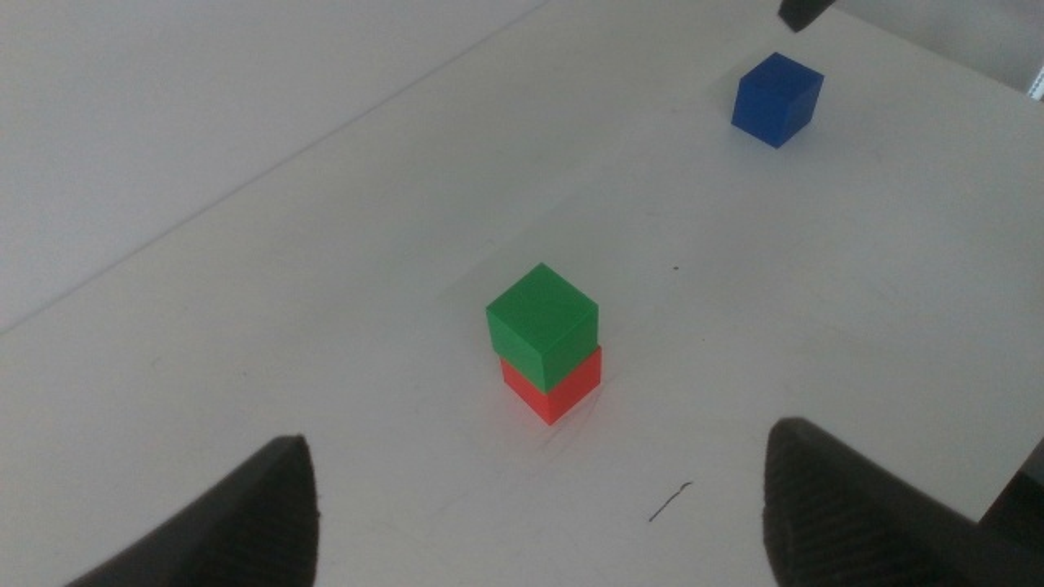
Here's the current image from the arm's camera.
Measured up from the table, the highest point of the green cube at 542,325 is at 10.5cm.
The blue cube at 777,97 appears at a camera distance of 63.4cm.
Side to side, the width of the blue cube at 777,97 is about 7.2cm.
